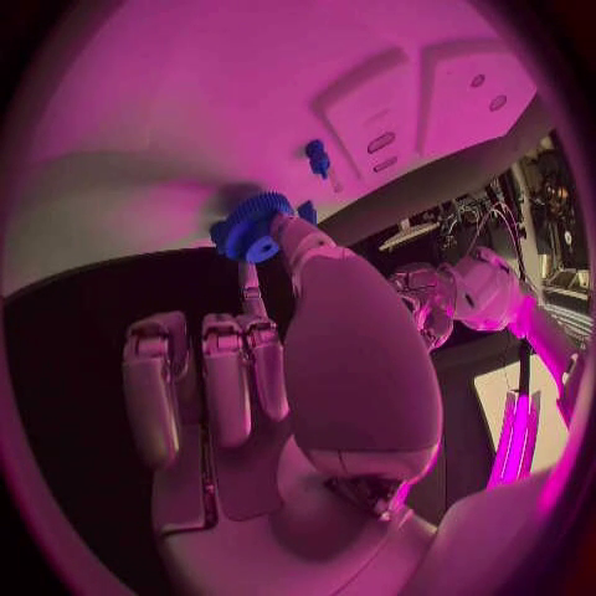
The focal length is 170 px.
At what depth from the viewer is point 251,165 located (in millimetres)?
94

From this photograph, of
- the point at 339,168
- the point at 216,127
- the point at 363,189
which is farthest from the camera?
the point at 363,189

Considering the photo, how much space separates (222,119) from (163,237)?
10.4 cm

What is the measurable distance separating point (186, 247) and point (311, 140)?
14.6cm

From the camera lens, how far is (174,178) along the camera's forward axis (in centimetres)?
7.1

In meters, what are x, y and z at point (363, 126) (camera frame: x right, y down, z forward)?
(0.044, -0.086, 0.078)

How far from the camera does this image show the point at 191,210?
10.6 centimetres

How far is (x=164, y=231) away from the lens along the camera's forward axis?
0.361ft

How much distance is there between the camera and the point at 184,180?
0.077 metres

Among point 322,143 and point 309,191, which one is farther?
point 309,191

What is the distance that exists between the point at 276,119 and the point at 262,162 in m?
0.029

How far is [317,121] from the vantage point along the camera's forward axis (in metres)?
0.076

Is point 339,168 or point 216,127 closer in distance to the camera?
point 216,127

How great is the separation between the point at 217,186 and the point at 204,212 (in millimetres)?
29

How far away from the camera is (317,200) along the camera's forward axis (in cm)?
18.0

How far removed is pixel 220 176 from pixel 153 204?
0.151ft

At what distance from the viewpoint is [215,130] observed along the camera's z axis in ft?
0.192

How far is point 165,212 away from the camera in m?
0.092

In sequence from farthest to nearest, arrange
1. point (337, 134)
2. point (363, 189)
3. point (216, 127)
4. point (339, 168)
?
point (363, 189) → point (339, 168) → point (337, 134) → point (216, 127)

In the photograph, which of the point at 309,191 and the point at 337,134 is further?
the point at 309,191

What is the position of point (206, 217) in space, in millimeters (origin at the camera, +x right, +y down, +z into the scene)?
(-73, -55, 125)

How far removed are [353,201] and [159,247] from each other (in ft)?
0.797

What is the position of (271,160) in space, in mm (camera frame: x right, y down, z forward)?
(-14, -74, 97)
